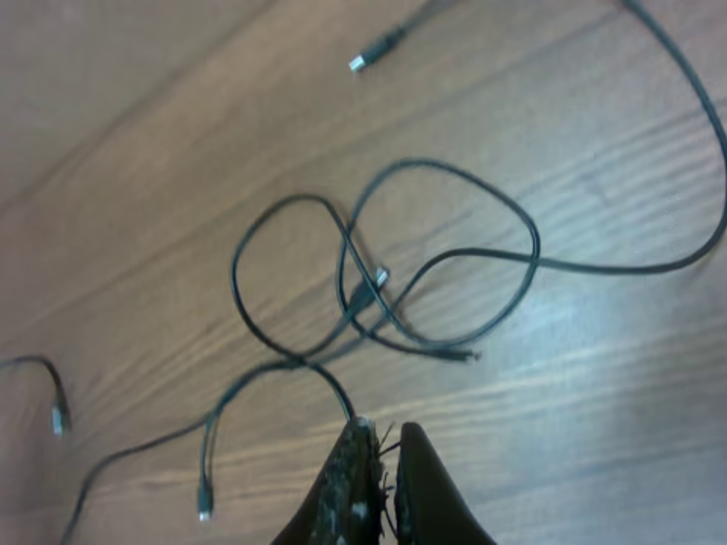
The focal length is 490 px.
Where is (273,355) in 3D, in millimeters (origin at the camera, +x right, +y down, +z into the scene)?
(-79, 73, 442)

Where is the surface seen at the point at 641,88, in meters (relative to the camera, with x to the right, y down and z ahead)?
(0.179, -0.119, 0.303)

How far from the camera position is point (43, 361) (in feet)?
2.003

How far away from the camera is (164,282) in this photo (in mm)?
512

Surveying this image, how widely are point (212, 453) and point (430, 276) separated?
0.906 feet

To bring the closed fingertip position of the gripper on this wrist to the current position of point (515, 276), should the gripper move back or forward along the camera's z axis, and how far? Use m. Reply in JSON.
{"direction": "forward", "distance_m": 0.245}

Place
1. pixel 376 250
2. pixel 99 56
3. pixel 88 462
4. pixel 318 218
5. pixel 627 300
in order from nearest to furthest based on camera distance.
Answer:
pixel 627 300 → pixel 376 250 → pixel 318 218 → pixel 99 56 → pixel 88 462

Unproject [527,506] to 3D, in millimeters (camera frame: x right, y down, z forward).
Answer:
(114, 162, 331)

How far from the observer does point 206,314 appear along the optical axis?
482 mm

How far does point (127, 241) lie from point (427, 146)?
1.146ft

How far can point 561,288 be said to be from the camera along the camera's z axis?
324mm

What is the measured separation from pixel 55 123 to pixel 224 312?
0.938 feet

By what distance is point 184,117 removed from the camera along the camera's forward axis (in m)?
0.505

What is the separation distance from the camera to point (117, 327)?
0.546 meters

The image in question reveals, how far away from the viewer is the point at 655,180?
29.8 centimetres

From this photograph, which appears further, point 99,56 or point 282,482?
point 99,56

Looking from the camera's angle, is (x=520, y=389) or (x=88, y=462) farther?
(x=88, y=462)

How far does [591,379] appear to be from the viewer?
314 mm

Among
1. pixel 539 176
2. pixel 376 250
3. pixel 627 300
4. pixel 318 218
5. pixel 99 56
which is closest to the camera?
pixel 627 300

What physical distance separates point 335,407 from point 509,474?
14.7 cm

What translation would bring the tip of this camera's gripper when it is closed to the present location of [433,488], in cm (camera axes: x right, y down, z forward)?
(0.4, -0.4, -2.7)

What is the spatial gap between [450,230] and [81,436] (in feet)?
1.592

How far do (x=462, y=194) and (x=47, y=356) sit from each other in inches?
21.06

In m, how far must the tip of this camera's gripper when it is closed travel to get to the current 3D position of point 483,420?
0.275

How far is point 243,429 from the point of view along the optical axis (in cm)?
45.6

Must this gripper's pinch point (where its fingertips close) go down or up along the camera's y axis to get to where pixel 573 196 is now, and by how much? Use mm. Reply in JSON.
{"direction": "up", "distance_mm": 86}
